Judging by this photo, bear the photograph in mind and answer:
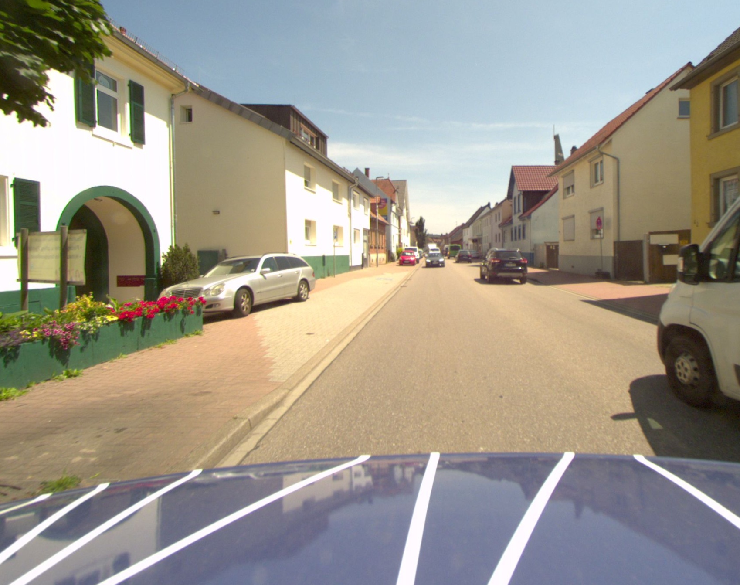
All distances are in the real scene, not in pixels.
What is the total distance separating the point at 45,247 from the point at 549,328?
869 centimetres

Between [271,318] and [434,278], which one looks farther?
[434,278]

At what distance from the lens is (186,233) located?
19.2 metres

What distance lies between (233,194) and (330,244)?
653 cm

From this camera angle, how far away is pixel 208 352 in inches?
279

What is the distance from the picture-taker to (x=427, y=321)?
9.23 metres

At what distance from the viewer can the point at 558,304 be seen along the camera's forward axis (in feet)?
38.2

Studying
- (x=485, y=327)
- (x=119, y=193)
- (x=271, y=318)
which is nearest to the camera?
(x=485, y=327)

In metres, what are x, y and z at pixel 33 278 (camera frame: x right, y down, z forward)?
(-4.99, -0.27, 7.02)

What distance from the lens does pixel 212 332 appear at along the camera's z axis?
852 centimetres

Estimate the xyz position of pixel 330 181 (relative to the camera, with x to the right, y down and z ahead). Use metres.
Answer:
(-2.10, -6.58, 23.55)

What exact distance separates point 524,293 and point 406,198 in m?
59.4

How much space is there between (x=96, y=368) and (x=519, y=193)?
37.3 meters

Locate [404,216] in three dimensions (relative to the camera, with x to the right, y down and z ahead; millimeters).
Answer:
(6346, -13134, 67391)

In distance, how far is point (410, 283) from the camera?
2078 cm

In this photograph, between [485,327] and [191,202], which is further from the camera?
[191,202]

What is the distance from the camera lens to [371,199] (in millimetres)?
35013

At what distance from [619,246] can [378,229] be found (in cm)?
2603

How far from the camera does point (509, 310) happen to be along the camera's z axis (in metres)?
10.4

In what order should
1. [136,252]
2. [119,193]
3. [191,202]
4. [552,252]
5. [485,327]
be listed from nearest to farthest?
[485,327] → [119,193] → [136,252] → [191,202] → [552,252]

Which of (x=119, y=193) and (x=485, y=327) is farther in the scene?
(x=119, y=193)

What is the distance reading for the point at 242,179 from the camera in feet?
59.5

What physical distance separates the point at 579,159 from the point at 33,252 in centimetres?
2087
